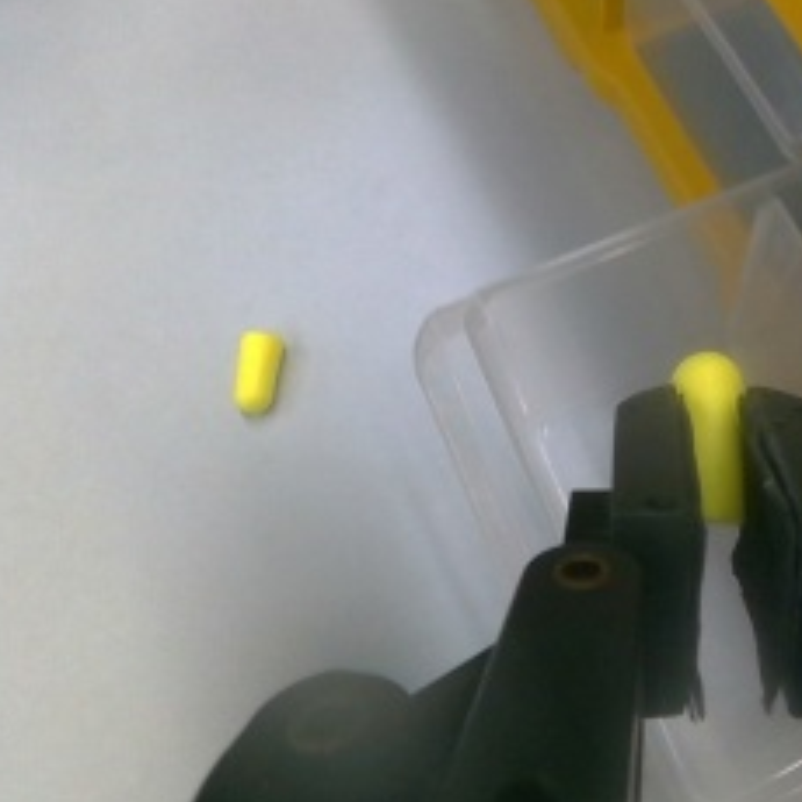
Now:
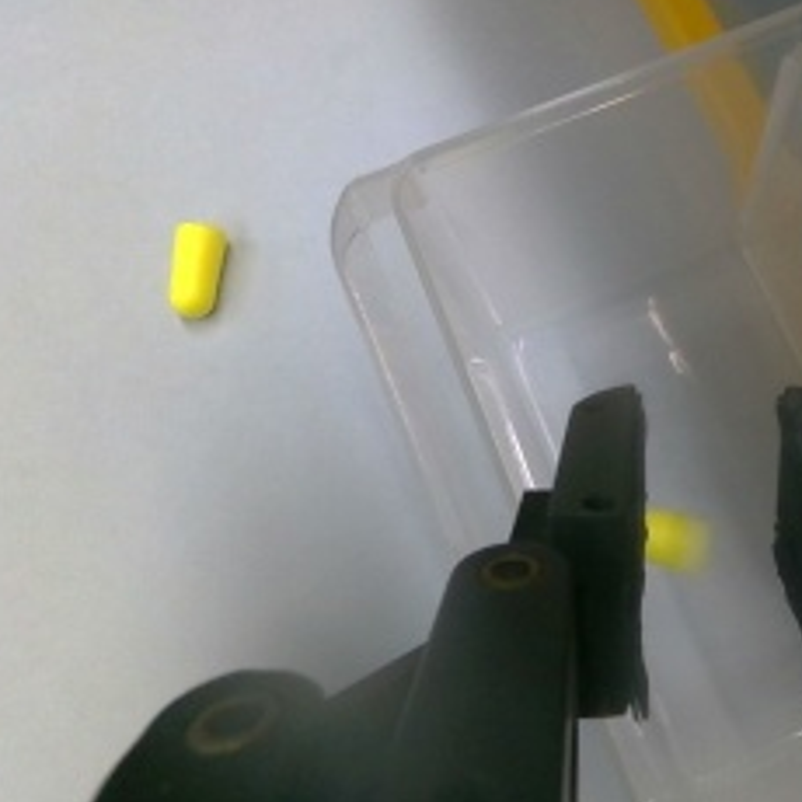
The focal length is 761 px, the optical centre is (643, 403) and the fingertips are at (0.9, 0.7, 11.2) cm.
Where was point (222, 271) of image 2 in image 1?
[279, 372]
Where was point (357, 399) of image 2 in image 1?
[395, 482]
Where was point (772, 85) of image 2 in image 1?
[751, 229]
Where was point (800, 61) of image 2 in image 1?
[771, 212]
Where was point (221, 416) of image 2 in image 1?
[277, 499]
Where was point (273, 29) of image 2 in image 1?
[323, 167]
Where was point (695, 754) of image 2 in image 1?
[701, 788]
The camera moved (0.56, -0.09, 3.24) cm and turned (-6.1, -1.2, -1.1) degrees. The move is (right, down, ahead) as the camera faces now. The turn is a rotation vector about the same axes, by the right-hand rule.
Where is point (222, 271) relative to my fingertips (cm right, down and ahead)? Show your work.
Match in image 1: (279, 372)
Lens distortion: small
Without the rotation = (279, 372) rotated by (6.1, 1.2, 1.1) degrees = (296, 284)
Disparity in x = 296 - 222 = 74 px
Pixels from centre = 296 - 643 = -347 px
Depth = (focal length · move right - pixels from centre · move ahead) / disparity = (761 · 0.56 - (-347) · 3.24) / 74 = (426.16 - (-1124.28)) / 74 = 1550.44 / 74 = 21.0 cm
Right of the camera ≈ -11.8 cm
Down from the camera ≈ -3.7 cm
Offset = (right, down, depth) - fingertips = (-11.8, -3.7, 21.0) - (0.9, 0.7, 11.2) = (-12.7, -4.4, 9.8) cm
Would the fingertips close on that exact spot? no
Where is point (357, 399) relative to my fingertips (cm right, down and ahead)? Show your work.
Match in image 1: (395, 482)
Lens distortion: small
Without the rotation = (395, 482) rotated by (6.1, 1.2, 1.1) degrees = (413, 396)
Disparity in x = 413 - 357 = 56 px
Pixels from centre = 413 - 643 = -230 px
Depth = (focal length · move right - pixels from centre · move ahead) / disparity = (761 · 0.56 - (-230) · 3.24) / 56 = (426.16 - (-745.2)) / 56 = 1171.36 / 56 = 20.9 cm
Right of the camera = (x - centre x) · depth / focal length = (357 - 643) · 20.9 / 761 = -7.9 cm
Down from the camera = (y - centre y) · depth / focal length = (399 - 403) · 20.9 / 761 = -0.1 cm
Offset = (right, down, depth) - fingertips = (-7.9, -0.1, 20.9) - (0.9, 0.7, 11.2) = (-8.8, -0.8, 9.7) cm
Would the fingertips close on that exact spot? no
